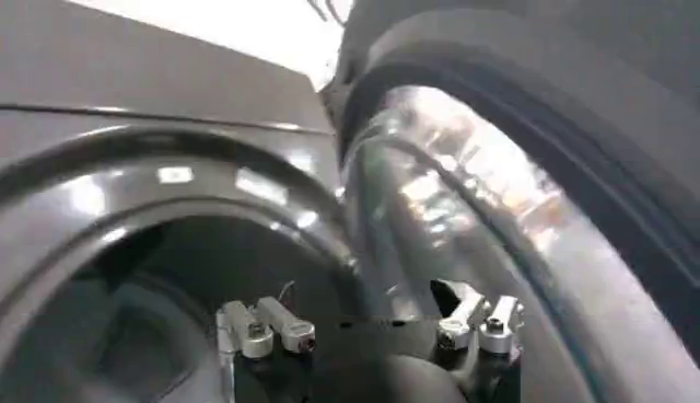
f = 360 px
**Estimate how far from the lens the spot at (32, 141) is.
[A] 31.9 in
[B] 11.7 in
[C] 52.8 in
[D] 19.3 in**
[B] 11.7 in

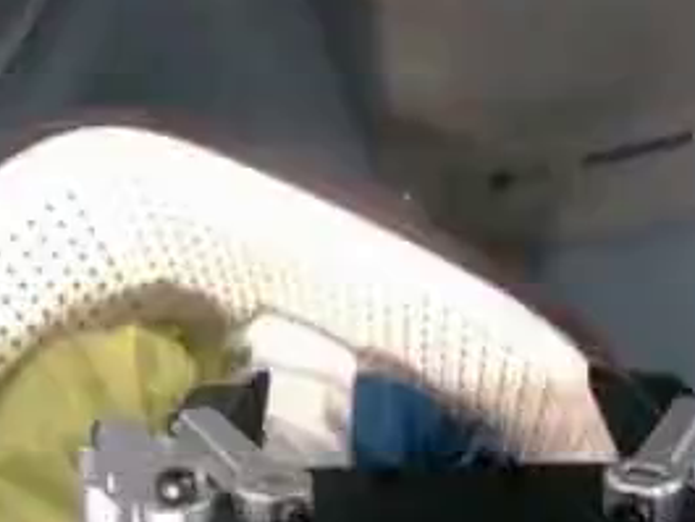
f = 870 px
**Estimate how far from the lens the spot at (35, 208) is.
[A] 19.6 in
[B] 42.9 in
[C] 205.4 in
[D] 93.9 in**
[A] 19.6 in

